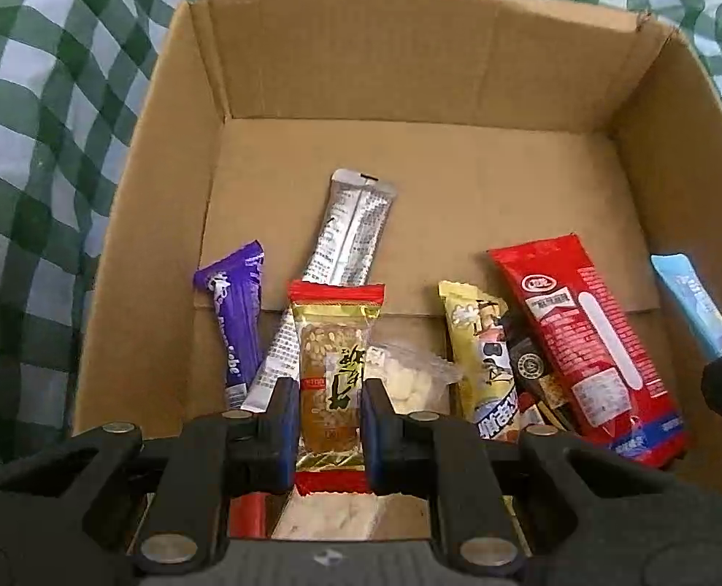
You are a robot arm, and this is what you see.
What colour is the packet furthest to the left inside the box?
It is purple.

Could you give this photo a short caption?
Gripper picking snacks from a box

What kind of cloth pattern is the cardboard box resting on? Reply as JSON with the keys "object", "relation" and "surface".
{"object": "cardboard box", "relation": "on", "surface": "checked cloth"}

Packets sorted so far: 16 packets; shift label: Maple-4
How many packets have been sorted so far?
16 packets

The silver stick pack @ (355,228): more than 12cm from the lens or not? Yes or no?
yes

How far is the open cardboard box @ (420,57) from me, looking through this camera?
approx. 28.3cm

Which of the spot at (137,133) and the yellow packet @ (482,355) is at the front, depth-wise?
the spot at (137,133)

